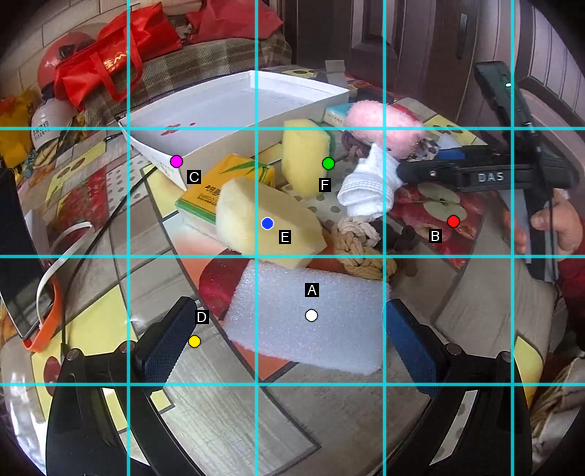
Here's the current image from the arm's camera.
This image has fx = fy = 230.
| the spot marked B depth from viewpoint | 179 mm |
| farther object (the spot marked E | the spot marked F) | the spot marked F |
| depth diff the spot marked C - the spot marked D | 39 mm |
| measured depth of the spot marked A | 119 mm |
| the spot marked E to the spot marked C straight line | 102 mm |
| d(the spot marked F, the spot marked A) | 116 mm |
